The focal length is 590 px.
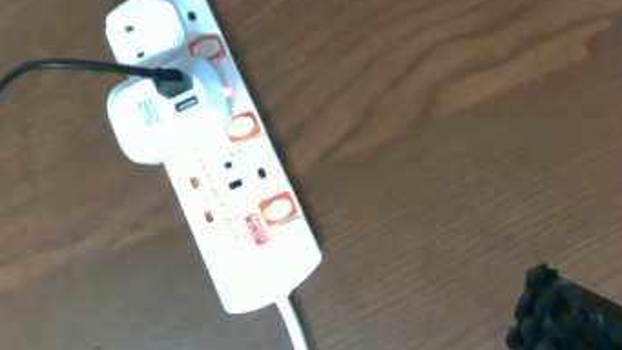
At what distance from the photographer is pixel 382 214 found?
0.387m

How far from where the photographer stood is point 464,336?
15.09 inches

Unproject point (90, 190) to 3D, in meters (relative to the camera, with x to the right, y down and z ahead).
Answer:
(-0.147, 0.011, 0.378)

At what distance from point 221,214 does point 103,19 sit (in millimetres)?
161

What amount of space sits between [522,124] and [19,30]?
0.339 m

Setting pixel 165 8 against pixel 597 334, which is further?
pixel 165 8

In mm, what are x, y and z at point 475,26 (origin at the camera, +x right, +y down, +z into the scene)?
(103, -96, 398)

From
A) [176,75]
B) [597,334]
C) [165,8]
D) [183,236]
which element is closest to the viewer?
[597,334]

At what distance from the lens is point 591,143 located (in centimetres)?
39.5

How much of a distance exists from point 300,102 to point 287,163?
4.0cm

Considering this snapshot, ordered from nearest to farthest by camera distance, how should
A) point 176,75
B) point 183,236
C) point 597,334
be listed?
point 597,334 → point 176,75 → point 183,236

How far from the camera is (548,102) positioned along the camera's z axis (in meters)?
0.395

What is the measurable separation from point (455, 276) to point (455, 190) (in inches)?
2.03

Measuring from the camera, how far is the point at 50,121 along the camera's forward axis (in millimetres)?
379

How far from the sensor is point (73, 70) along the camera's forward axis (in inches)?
15.02

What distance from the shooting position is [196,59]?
335 mm

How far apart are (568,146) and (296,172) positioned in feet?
0.539

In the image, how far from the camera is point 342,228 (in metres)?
0.385

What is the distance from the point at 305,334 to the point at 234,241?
0.075 m

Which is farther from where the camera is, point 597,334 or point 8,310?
point 8,310

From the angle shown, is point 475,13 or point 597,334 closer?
point 597,334

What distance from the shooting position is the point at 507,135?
0.393 meters

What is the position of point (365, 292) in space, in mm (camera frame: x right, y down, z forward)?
(31, 71, 383)
